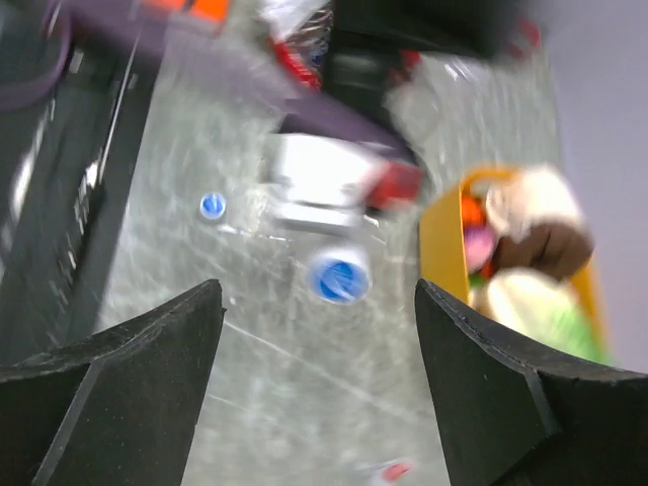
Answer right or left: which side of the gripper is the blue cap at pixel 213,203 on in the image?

Left.

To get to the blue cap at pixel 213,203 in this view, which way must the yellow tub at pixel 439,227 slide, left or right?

Left.

